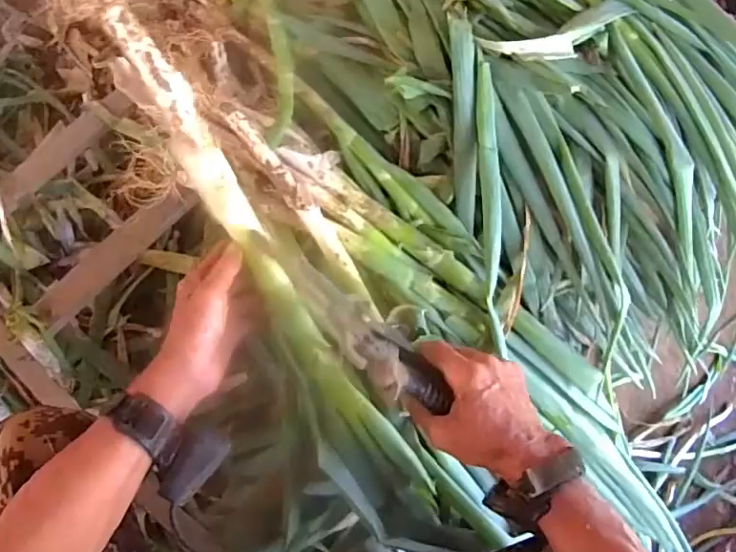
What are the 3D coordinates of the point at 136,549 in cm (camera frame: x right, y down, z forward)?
(-19.5, 24.9, 45.3)

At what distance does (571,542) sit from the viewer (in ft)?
1.325

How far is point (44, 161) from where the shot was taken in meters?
0.676

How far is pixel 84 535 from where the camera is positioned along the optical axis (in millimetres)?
358

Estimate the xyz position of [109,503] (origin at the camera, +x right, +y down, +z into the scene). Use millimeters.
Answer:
(-184, 174, 383)

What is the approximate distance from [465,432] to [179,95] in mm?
368

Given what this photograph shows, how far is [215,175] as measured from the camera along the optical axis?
18.71 inches

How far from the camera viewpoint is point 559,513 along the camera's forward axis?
418 millimetres

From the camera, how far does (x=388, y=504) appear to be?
61.5 centimetres

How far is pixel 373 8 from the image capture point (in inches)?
26.49

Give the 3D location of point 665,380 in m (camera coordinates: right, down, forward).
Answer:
(0.665, 0.237, 1.168)

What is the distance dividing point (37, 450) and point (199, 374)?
150 mm

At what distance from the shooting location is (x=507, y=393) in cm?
47.5

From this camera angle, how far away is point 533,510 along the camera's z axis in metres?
0.430

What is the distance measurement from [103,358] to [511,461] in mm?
702
